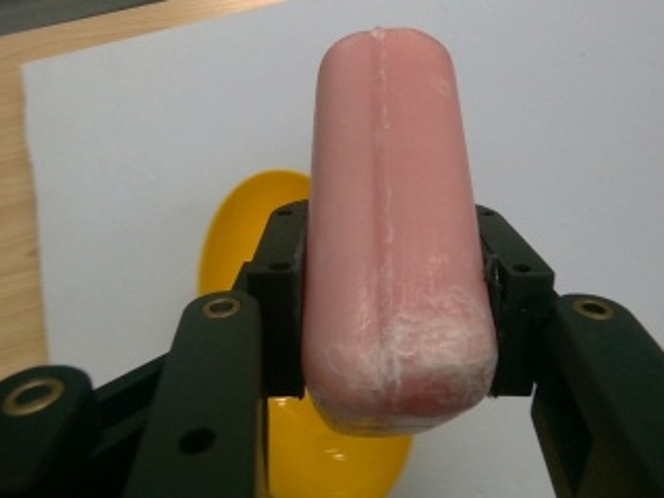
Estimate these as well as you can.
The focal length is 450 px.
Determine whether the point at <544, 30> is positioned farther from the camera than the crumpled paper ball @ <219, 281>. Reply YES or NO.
I can't answer that: there isn't a crumpled paper ball in the photo.

What distance is the yellow dish @ <233, 223> from the camera at? Roughly is fine.
19 centimetres

